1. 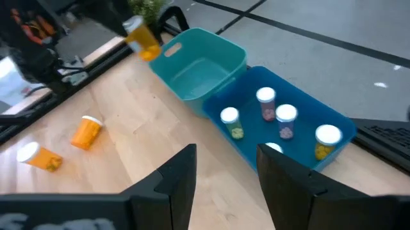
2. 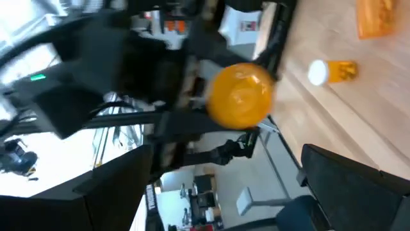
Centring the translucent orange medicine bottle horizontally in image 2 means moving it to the left.
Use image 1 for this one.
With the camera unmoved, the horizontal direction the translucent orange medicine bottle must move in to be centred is right.
